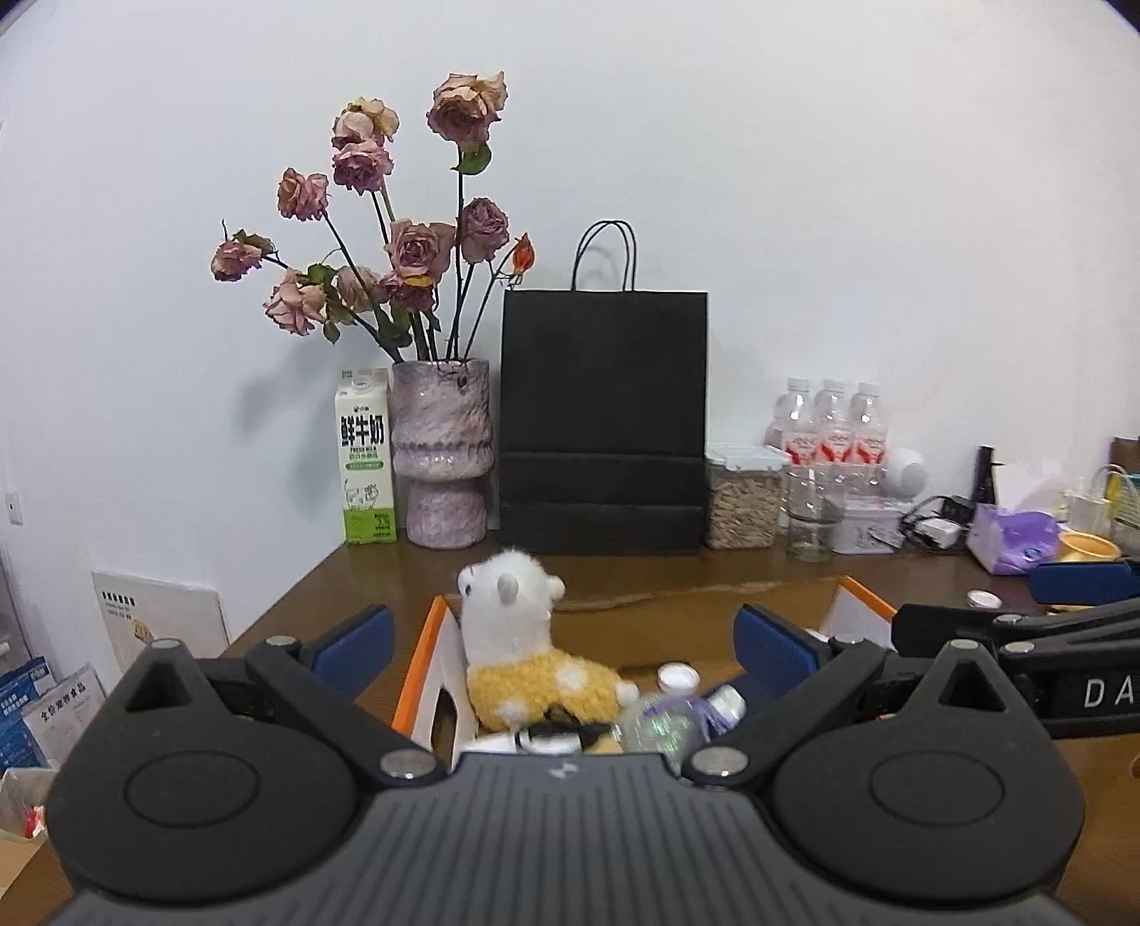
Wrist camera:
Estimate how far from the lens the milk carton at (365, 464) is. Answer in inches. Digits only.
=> 26.5
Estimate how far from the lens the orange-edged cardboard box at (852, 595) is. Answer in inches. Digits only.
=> 15.0
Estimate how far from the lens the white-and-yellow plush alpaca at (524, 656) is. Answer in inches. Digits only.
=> 12.3
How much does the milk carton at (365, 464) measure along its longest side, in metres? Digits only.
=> 0.234
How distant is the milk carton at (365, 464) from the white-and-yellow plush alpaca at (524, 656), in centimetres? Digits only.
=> 45.1
